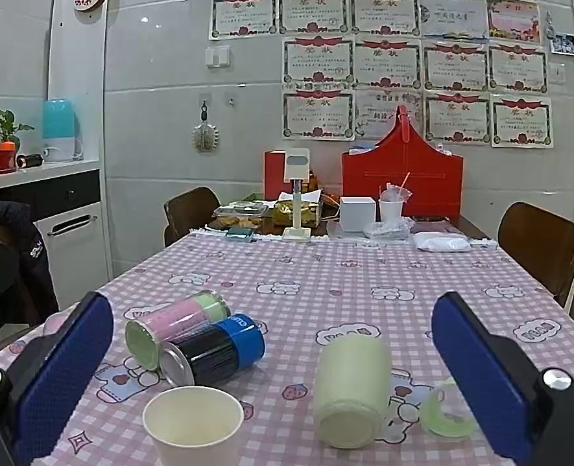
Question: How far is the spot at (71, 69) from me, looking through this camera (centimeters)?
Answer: 155.7 cm

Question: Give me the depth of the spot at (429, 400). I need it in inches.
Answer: 14.0 in

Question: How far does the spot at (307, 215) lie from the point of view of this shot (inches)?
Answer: 44.4 in

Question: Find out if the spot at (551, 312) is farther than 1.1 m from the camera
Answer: No

